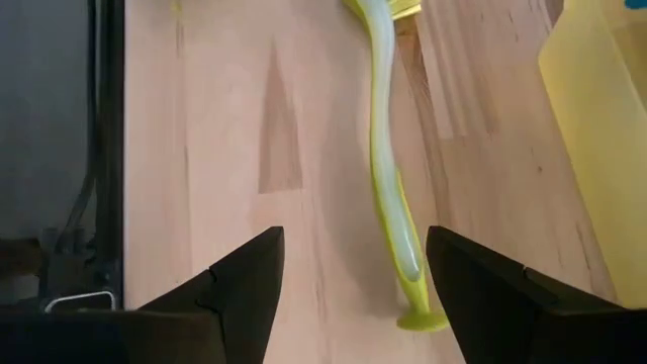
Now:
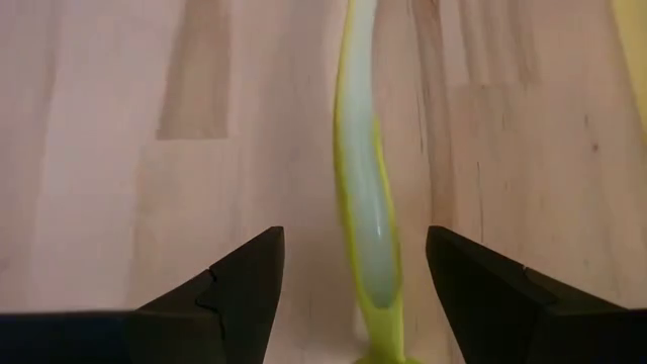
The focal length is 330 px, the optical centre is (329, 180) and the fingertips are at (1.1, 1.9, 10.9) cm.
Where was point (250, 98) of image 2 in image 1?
[314, 161]
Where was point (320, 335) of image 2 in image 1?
[377, 303]
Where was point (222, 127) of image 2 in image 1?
[299, 182]
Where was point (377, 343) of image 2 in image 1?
[413, 302]
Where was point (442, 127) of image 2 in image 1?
[439, 168]
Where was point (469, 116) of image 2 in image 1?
[456, 159]
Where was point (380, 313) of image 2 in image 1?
[413, 284]
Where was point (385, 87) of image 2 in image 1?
[400, 146]
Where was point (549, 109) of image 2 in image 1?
[507, 148]
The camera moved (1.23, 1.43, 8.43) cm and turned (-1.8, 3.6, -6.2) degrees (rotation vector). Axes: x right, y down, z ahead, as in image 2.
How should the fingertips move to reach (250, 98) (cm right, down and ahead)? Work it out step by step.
In image 1: (314, 161)
Lens distortion: small
Corrected for the turn = (314, 161) rotated by (1.8, -3.6, 6.2) degrees = (296, 148)
Shift in y = 148 - 98 = 50 px
Pixels from centre = 148 - 180 = -32 px
Depth = (focal length * move down - pixels from centre * move ahead) / shift = (330 * 1.43 - (-32) * 8.43) / 50 = (471.9 - (-269.76)) / 50 = 741.66 / 50 = 14.8 cm
Right of the camera = (x - centre x) * depth / focal length = (250 - 329) * 14.8 / 330 = -3.5 cm
Down from the camera = (y - centre y) * depth / focal length = (98 - 180) * 14.8 / 330 = -3.7 cm
Offset = (right, down, depth) - fingertips = (-3.5, -3.7, 14.8) - (1.1, 1.9, 10.9) = (-4.6, -5.6, 3.9) cm
Between the fingers? no
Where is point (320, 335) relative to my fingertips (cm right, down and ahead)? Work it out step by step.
In image 1: (377, 303)
Lens distortion: small
Corrected for the turn = (377, 303) rotated by (1.8, -3.6, 6.2) degrees = (343, 294)
Shift in y = 294 - 335 = -41 px
Pixels from centre = 294 - 180 = 114 px
Depth = (focal length * move down - pixels from centre * move ahead) / shift = (330 * 1.43 - 114 * 8.43) / (-41) = (471.9 - 961.02) / (-41) = -489.12 / (-41) = 11.9 cm
Right of the camera = (x - centre x) * depth / focal length = (320 - 329) * 11.9 / 330 = -0.3 cm
Down from the camera = (y - centre y) * depth / focal length = (335 - 180) * 11.9 / 330 = 5.6 cm
Offset = (right, down, depth) - fingertips = (-0.3, 5.6, 11.9) - (1.1, 1.9, 10.9) = (-1.4, 3.7, 1.0) cm
Between the fingers? no
